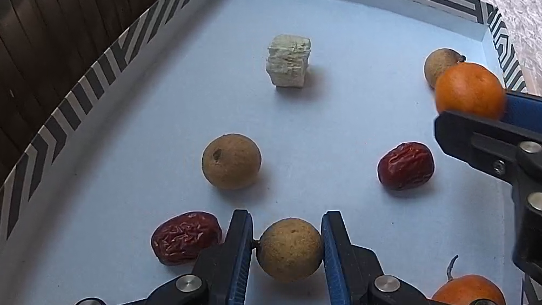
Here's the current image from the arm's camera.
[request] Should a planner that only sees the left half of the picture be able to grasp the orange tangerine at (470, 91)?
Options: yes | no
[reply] no
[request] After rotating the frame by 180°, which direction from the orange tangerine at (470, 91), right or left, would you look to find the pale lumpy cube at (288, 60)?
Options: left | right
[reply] right
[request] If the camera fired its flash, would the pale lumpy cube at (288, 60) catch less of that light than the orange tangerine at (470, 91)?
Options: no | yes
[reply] yes
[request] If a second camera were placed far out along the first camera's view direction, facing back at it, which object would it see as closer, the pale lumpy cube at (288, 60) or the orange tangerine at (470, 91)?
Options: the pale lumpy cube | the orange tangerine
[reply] the pale lumpy cube
